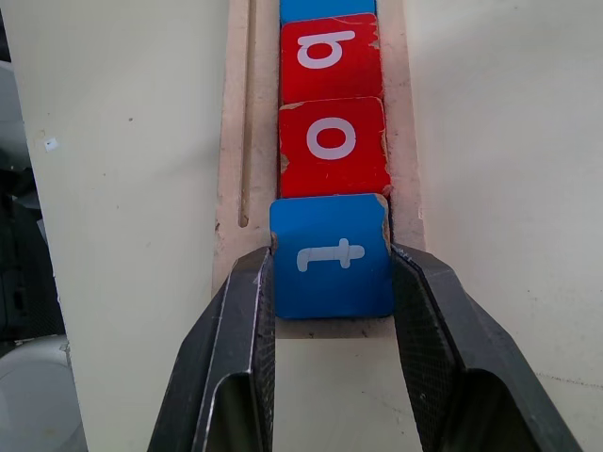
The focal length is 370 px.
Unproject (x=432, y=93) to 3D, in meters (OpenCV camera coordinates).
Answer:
(0.043, -0.042, 0.117)

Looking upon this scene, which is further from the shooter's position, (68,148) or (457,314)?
(68,148)

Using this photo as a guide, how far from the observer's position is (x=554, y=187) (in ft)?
0.357

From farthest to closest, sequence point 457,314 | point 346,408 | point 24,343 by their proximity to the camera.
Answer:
point 24,343
point 346,408
point 457,314

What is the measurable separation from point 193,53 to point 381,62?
67mm

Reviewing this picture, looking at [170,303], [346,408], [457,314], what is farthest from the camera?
[170,303]

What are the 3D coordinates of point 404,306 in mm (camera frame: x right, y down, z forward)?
(24, 18, 83)

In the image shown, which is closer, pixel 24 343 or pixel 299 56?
pixel 299 56

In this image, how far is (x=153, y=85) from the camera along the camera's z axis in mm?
135

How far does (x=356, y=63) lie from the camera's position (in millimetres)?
118

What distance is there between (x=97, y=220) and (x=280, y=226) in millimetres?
71

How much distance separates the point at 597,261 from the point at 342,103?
86 millimetres

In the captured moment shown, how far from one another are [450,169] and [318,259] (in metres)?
0.050

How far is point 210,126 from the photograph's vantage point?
4.95 inches

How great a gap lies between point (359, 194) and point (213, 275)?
0.163 ft

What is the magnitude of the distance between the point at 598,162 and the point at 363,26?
83mm

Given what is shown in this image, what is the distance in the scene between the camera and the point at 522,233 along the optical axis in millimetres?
107

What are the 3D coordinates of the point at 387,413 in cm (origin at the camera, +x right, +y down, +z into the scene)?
(2.1, 4.4, 8.5)

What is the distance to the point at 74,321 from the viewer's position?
0.120m

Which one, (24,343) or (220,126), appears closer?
(220,126)

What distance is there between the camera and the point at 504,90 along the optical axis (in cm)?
11.6

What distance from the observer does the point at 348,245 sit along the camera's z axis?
9.6cm

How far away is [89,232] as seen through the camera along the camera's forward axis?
128 millimetres
